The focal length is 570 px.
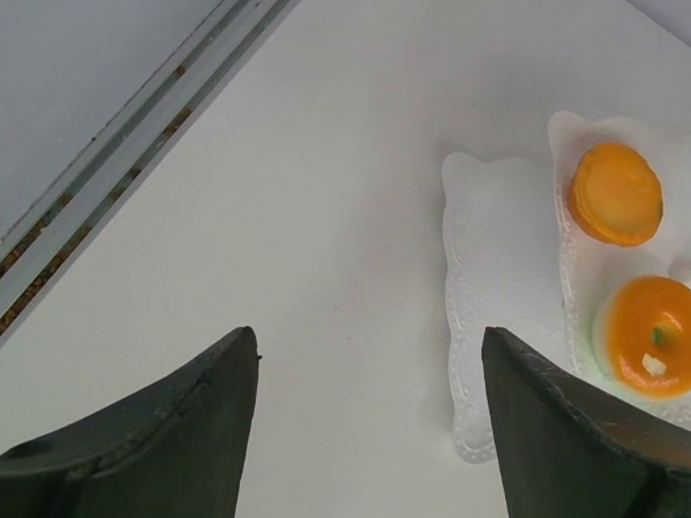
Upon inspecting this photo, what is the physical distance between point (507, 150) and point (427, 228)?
4.33 inches

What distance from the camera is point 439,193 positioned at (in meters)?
0.478

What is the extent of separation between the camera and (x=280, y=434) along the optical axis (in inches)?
15.88

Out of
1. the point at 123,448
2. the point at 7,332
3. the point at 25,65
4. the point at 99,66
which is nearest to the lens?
the point at 123,448

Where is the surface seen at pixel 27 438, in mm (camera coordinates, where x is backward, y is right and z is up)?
(-377, -208, -118)

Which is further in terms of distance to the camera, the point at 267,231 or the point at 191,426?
the point at 267,231

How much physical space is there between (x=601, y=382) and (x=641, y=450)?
10.47 inches

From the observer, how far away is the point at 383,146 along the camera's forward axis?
1.576 feet

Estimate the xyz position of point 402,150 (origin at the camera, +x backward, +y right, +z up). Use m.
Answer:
(-0.483, 0.050, 0.092)

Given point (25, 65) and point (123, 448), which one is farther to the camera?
point (25, 65)

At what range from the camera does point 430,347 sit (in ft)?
1.442

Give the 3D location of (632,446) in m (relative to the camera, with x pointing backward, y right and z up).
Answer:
(-0.070, 0.037, -0.024)

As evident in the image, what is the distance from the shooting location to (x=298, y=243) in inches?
17.49

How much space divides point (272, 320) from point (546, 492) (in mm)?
344

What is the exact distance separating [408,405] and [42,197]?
33.1 centimetres

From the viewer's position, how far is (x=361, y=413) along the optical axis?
1.369ft

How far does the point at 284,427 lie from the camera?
405mm

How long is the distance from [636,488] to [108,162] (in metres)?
0.475

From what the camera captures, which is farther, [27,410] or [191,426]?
[27,410]

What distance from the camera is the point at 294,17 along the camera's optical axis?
500mm

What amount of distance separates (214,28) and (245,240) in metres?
0.221

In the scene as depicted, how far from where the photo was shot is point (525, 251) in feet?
1.517

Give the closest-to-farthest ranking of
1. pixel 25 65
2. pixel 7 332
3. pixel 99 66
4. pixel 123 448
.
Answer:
pixel 123 448 < pixel 25 65 < pixel 7 332 < pixel 99 66
